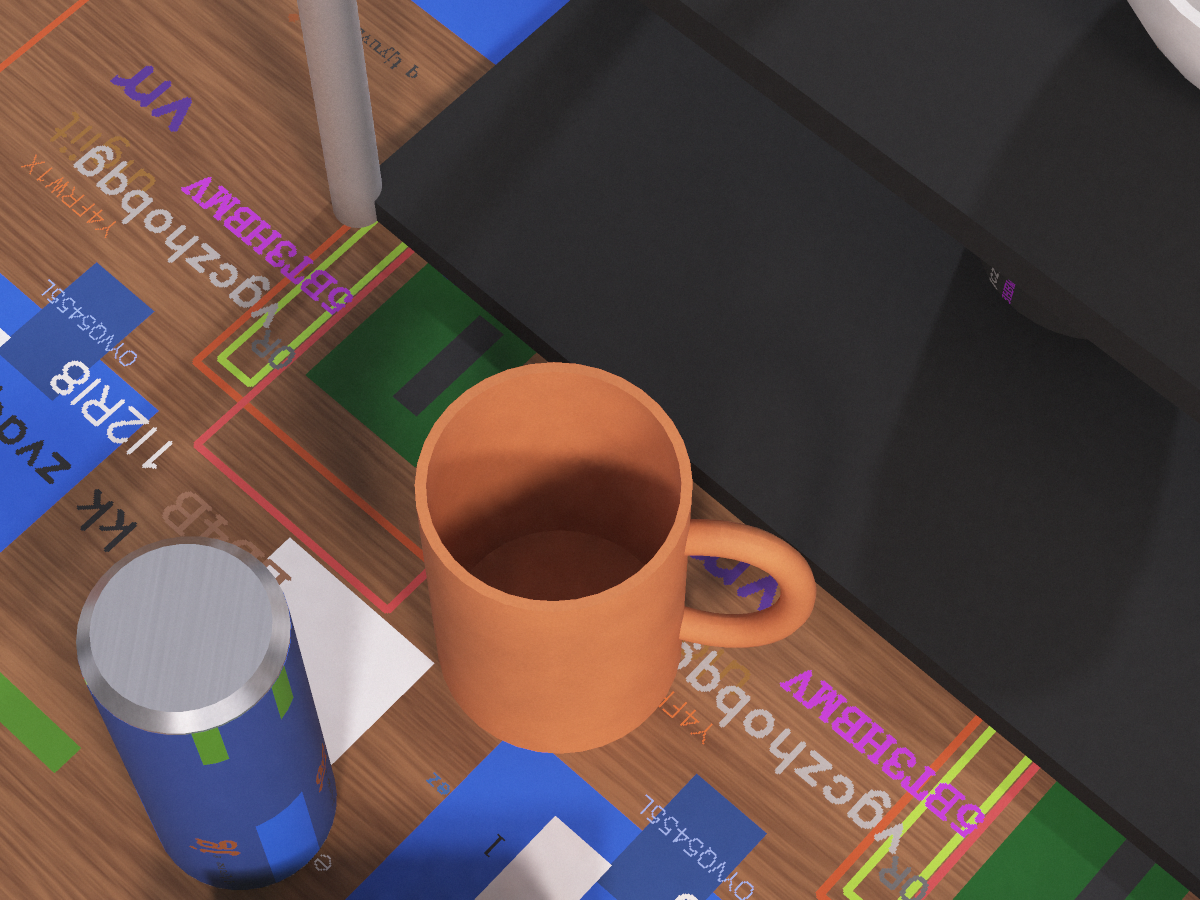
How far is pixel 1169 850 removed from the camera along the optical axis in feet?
2.448

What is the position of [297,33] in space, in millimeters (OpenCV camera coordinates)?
(-103, -141, 890)

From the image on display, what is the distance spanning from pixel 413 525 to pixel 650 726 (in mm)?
98

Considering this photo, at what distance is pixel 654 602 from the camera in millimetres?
703

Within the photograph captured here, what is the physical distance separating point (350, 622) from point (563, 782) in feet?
0.270

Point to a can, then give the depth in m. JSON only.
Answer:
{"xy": [210, 709], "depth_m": 0.636}

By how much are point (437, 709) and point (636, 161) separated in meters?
0.196

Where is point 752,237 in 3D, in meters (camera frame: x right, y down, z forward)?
(0.049, -0.068, 0.839)

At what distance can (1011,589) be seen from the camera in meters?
0.783

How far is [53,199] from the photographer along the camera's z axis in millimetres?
860

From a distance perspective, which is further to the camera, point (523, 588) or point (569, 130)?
point (569, 130)

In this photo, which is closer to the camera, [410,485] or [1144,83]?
[1144,83]

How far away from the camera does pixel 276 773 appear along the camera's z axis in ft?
2.244

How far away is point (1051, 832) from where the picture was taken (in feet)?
2.496

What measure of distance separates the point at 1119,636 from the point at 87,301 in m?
0.341

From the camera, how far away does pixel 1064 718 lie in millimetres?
764

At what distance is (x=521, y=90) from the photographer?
0.865 m

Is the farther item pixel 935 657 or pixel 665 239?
pixel 665 239
